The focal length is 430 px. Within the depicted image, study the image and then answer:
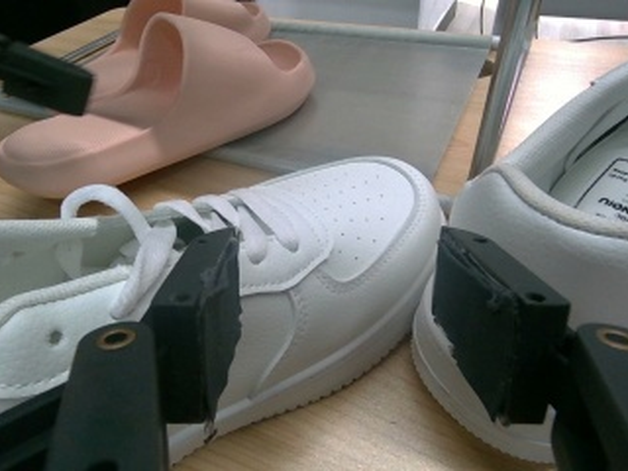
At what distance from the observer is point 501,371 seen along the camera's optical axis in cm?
7.9

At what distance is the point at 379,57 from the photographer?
0.42 meters

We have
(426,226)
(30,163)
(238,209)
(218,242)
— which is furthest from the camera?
(30,163)

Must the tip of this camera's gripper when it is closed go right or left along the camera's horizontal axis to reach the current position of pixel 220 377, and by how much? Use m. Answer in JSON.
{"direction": "left", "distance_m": 0.024}

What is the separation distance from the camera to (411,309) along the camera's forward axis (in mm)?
188

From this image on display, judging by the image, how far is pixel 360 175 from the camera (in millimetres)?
200

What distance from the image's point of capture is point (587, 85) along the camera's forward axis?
1.190 feet

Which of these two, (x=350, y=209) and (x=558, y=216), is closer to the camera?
(x=558, y=216)

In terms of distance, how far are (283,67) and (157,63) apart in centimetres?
9.8

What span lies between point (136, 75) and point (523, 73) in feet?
1.09

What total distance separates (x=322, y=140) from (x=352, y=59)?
14.3cm

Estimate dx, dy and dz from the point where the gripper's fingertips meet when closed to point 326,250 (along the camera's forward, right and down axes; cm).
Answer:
(4.8, -0.1, -0.3)

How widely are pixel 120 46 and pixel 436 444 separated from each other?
0.43 meters

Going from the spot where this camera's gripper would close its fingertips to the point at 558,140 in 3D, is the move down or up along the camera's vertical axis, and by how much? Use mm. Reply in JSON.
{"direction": "up", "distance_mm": 45}

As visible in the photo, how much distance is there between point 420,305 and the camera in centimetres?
17.6

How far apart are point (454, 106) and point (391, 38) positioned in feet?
0.50

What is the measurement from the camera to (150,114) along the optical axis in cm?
31.5

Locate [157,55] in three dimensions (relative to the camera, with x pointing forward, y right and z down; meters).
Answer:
(0.316, -0.118, -0.136)

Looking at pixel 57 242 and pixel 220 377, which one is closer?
pixel 220 377

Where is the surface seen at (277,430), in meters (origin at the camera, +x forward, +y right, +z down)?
(0.175, -0.015, 0.081)

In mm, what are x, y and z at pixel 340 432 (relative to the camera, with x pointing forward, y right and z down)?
(173, 11, 80)

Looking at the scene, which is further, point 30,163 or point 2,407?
point 30,163

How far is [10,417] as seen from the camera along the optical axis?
6.1cm

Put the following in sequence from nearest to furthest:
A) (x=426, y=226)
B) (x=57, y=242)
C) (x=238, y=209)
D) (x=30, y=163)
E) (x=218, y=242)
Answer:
(x=218, y=242) < (x=57, y=242) < (x=238, y=209) < (x=426, y=226) < (x=30, y=163)

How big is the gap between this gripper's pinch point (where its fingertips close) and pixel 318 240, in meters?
0.05

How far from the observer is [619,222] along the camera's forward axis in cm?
10.7

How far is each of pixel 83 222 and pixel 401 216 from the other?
0.12m
